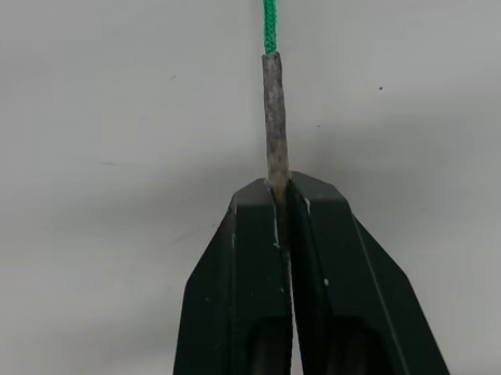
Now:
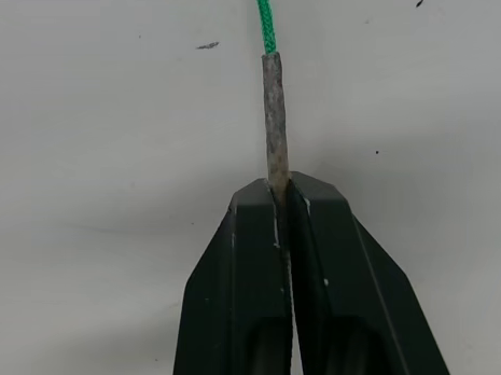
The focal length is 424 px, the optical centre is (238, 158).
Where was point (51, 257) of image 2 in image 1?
[61, 191]
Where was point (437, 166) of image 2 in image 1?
[437, 103]
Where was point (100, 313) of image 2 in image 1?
[111, 244]
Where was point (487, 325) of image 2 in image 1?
[483, 253]
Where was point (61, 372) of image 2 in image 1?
[74, 301]
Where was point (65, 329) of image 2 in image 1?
[77, 260]
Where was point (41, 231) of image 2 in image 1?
[51, 166]
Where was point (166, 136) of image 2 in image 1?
[174, 74]
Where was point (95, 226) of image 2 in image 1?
[105, 162]
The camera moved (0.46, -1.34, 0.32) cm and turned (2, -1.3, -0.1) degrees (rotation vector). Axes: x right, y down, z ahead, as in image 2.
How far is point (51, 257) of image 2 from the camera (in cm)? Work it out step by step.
Match in image 1: (61, 191)
Lens distortion: small
Corrected for the turn = (61, 191) rotated by (-2, 1.3, 0.1) degrees = (72, 205)
Parallax in y = 205 - 257 = -52 px
Pixels from centre = 205 - 158 = 47 px
Depth = (focal length * move down - pixels from centre * move ahead) / parallax = (424 * (-1.34) - 47 * 0.32) / (-52) = (-568.16 - 15.04) / (-52) = -583.2 / (-52) = 11.2 cm
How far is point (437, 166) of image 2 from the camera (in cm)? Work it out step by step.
Match in image 1: (437, 103)
Lens distortion: small
Corrected for the turn = (437, 103) rotated by (-2, 1.3, 0.1) degrees = (448, 118)
Parallax in y = 118 - 166 = -48 px
Pixels from centre = 118 - 158 = -40 px
Depth = (focal length * move down - pixels from centre * move ahead) / parallax = (424 * (-1.34) - (-40) * 0.32) / (-48) = (-568.16 - (-12.8)) / (-48) = -555.36 / (-48) = 11.6 cm
